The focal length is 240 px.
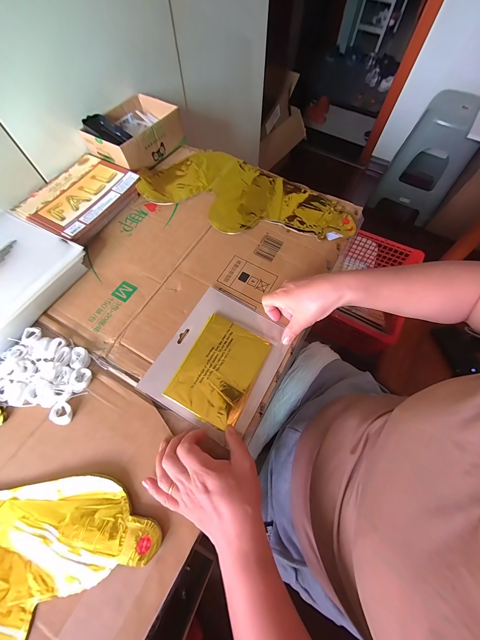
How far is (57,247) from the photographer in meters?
0.421

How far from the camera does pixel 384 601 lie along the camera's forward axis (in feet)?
0.541

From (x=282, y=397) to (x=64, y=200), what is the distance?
62.1cm

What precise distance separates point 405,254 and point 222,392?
82.8 cm

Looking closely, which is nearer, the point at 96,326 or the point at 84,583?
the point at 84,583

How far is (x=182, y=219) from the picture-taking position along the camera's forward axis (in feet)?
1.590

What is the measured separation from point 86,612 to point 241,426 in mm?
242

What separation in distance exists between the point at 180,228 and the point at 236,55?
92.9 cm

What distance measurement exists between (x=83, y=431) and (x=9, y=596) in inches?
6.50

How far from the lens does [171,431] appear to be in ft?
1.070

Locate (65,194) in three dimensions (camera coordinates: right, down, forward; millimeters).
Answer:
(-357, -256, 489)

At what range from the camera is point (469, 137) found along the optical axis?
1.208 meters

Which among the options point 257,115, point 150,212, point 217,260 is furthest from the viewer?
point 257,115

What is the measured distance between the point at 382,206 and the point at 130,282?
186.3 cm

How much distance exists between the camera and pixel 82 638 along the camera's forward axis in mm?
246

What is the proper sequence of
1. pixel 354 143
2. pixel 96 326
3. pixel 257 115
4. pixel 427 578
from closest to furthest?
pixel 427 578 → pixel 96 326 → pixel 257 115 → pixel 354 143

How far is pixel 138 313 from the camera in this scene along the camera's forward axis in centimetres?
39.6

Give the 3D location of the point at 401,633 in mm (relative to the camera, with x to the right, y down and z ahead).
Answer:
(101, 196, 149)

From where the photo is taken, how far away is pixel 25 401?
33.4 cm

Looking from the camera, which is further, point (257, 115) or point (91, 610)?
point (257, 115)

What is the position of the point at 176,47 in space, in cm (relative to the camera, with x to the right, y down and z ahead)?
(-16.0, -68.7, 60.4)

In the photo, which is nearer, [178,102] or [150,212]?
[150,212]

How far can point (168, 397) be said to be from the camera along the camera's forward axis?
340mm
